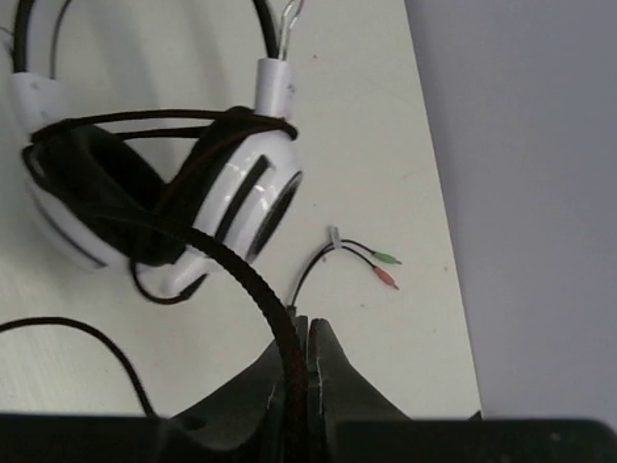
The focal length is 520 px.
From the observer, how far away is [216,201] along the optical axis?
260 millimetres

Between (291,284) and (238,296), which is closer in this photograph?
(238,296)

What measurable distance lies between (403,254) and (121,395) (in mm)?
349

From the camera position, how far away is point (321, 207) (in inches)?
20.93

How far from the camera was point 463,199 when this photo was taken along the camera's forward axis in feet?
2.125

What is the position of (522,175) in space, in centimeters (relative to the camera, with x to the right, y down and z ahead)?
(24.5, -6.4, 58.5)

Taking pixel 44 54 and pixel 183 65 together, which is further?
pixel 183 65

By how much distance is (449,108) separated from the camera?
0.636 meters

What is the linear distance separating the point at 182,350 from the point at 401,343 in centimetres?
27.5

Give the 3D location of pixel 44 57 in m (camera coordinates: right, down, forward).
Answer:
(-0.153, -0.101, 0.311)

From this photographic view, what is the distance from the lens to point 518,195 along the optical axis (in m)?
0.592

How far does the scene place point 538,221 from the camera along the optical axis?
22.86 inches

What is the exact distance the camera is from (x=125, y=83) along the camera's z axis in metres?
0.416

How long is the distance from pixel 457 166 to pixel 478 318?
0.202m

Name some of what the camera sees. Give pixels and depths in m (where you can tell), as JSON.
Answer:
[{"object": "black cable", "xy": [253, 284]}, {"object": "little coloured plugs", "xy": [384, 278], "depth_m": 0.582}]

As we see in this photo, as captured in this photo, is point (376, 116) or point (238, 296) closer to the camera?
point (238, 296)

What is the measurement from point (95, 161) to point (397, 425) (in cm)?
28.6

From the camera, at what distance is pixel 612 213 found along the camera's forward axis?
0.521 meters
